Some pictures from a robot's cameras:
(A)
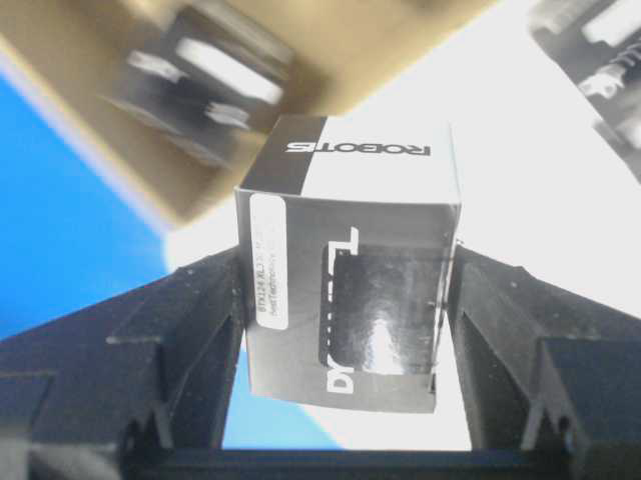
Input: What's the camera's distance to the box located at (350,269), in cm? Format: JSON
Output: {"estimate_cm": 13.0}
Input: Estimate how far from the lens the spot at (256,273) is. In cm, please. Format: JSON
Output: {"estimate_cm": 13.6}
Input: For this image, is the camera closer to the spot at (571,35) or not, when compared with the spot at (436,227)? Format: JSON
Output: {"estimate": false}
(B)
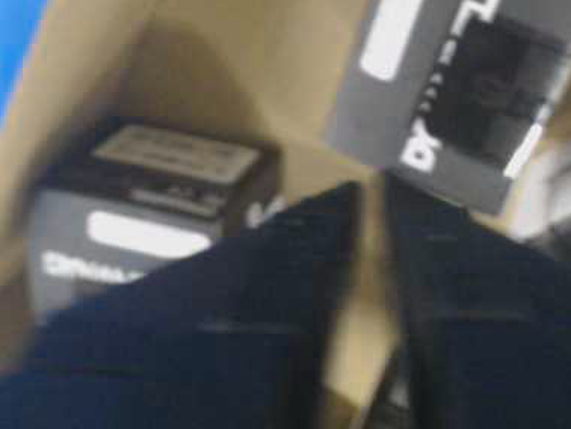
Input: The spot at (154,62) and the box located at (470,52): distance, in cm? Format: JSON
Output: {"estimate_cm": 12.1}
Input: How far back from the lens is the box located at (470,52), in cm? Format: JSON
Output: {"estimate_cm": 21.5}
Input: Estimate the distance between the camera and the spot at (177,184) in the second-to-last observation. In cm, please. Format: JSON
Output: {"estimate_cm": 32.0}
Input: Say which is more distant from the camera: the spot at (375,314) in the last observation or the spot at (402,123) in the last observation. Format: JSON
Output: {"estimate": "spot at (375,314) in the last observation"}
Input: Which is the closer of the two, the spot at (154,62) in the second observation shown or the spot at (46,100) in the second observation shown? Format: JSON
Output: {"estimate": "spot at (46,100) in the second observation shown"}
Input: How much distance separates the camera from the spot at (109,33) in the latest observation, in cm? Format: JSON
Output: {"estimate_cm": 27.5}
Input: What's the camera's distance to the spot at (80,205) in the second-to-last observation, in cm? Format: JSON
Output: {"estimate_cm": 37.2}
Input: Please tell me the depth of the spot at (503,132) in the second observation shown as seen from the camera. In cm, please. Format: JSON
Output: {"estimate_cm": 22.1}
